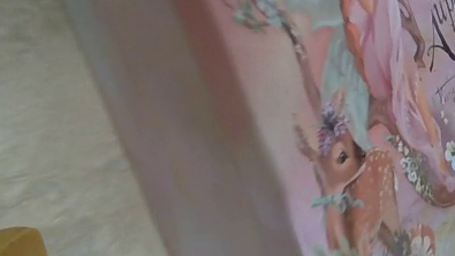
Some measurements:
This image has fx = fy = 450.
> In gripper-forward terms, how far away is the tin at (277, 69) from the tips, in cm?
Something like 4.9 centimetres.
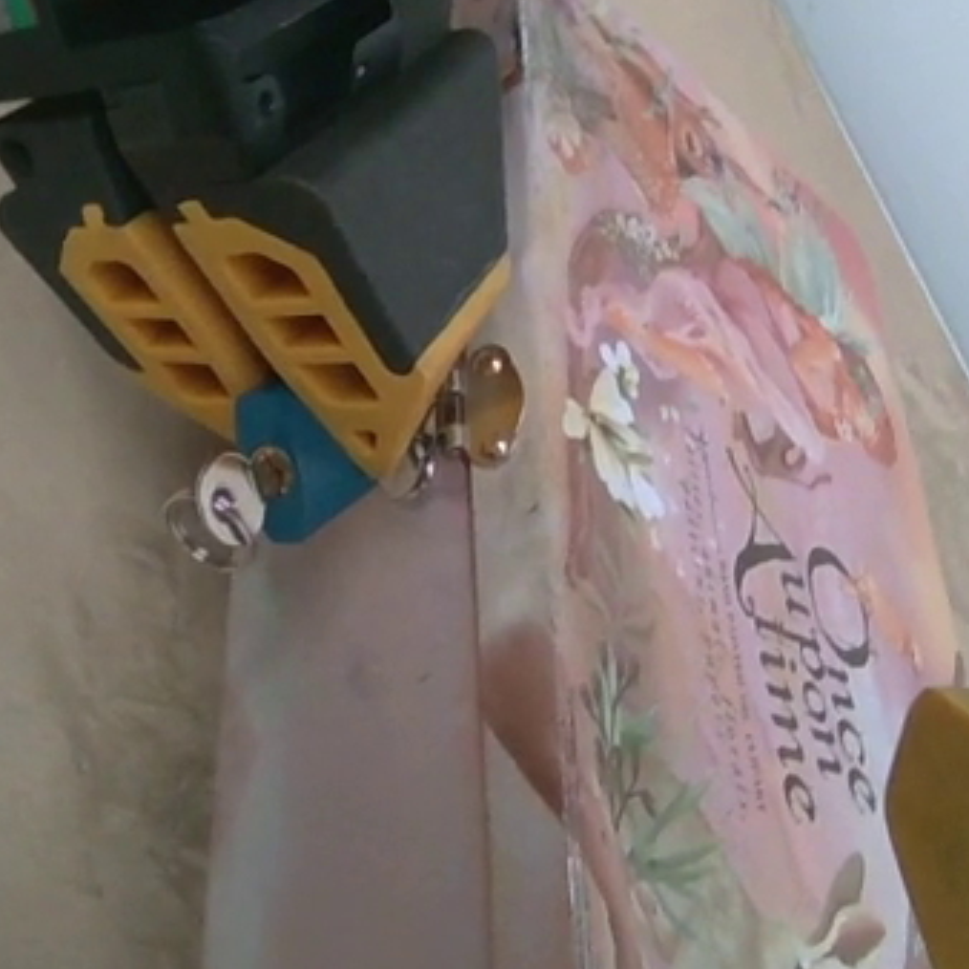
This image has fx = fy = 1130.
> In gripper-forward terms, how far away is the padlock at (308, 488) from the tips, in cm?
Something like 7.8 centimetres.
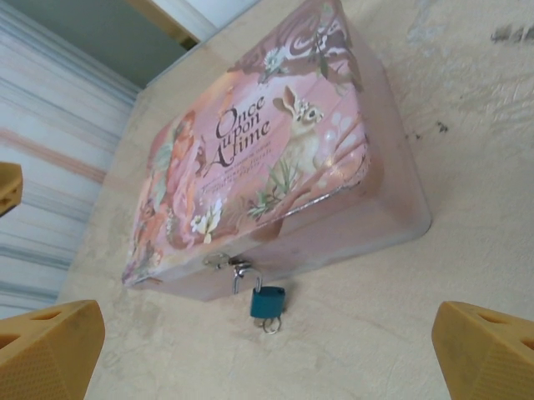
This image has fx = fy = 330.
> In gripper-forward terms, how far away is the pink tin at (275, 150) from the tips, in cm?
Something like 12.8 centimetres.
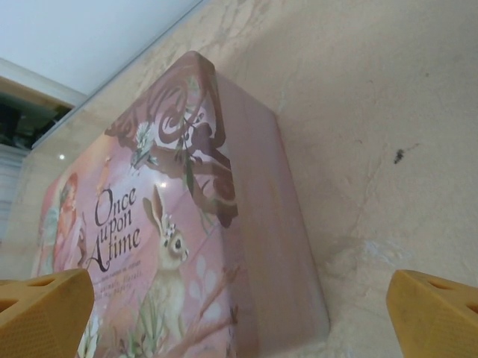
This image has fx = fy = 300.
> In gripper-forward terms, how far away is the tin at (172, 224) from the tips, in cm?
Something like 5.3 centimetres.
